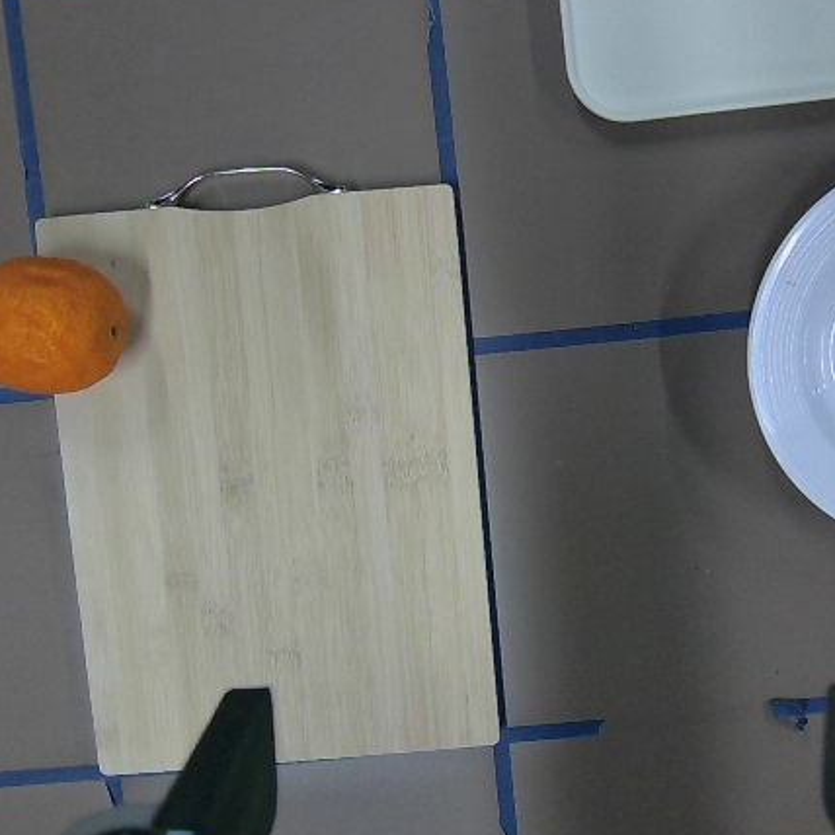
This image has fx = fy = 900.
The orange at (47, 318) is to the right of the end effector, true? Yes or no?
no

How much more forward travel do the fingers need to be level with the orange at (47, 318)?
30.0 centimeters

